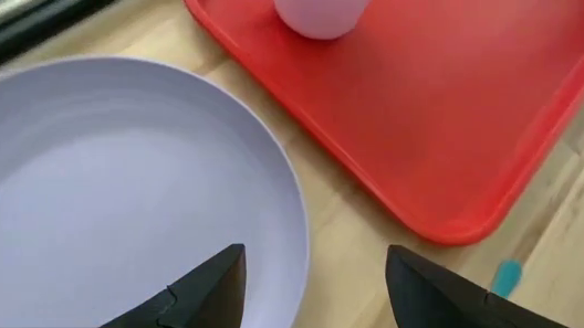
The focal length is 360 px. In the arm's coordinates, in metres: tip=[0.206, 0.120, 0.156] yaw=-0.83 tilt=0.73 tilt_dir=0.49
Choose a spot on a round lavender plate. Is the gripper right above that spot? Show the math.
Round lavender plate: pixel (113, 170)
Going straight down, the gripper lands at: (255, 304)
Error right in the image ~ -0.108 m
Error up in the image ~ 0.091 m
Image right, in the arm's axes = (cos(yaw), sin(yaw)) = (cos(-0.83), sin(-0.83)) = (0.675, -0.738)
Image up, in the arm's axes = (-sin(yaw), cos(yaw)) = (0.738, 0.675)
Move = error right * image right + error up * image up = -0.108 * (0.675, -0.738) + 0.091 * (0.738, 0.675) = (-0.006, 0.141) m
Goal = tip + move = (0.206, 0.120) + (-0.006, 0.141) = (0.200, 0.261) m
Length of the move = sqrt((-0.006)**2 + 0.141**2) = 0.141 m
Lined up (within 0.02 m)? 0.141 >= 0.02, so no
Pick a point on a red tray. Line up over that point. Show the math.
Red tray: pixel (437, 97)
Going straight down, the gripper lands at: (255, 304)
Error right in the image ~ 0.168 m
Error up in the image ~ 0.193 m
Image right, in the arm's axes = (cos(yaw), sin(yaw)) = (cos(-0.83), sin(-0.83)) = (0.675, -0.738)
Image up, in the arm's axes = (-sin(yaw), cos(yaw)) = (0.738, 0.675)
Move = error right * image right + error up * image up = 0.168 * (0.675, -0.738) + 0.193 * (0.738, 0.675) = (0.256, 0.006) m
Goal = tip + move = (0.206, 0.120) + (0.256, 0.006) = (0.462, 0.126) m
Length of the move = sqrt(0.256**2 + 0.006**2) = 0.256 m
Lined up already (within 0.02 m)? 0.256 >= 0.02, so no
